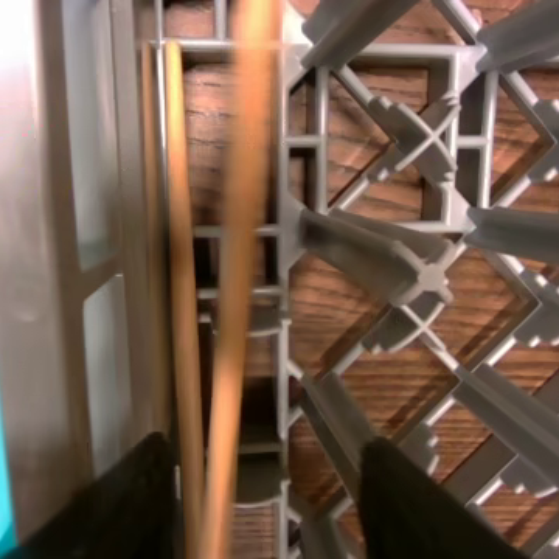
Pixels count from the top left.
Operator: how far away is the thin wooden stick @ [247, 98] from the camera in this shot
Answer in inches.
Robot: 6 inches
Operator: Up or down, going by the wrist camera, to point the end effector at the thin wooden stick @ [247, 98]?
Robot: up
